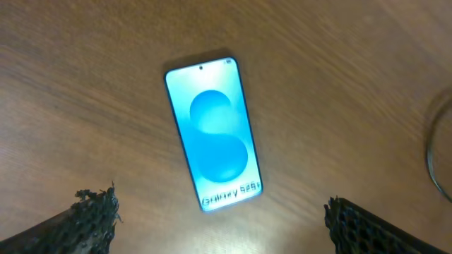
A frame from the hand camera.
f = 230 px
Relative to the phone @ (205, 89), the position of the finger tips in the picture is lower.
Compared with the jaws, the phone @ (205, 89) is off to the left.
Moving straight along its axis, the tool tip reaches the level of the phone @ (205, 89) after 15.6 cm.
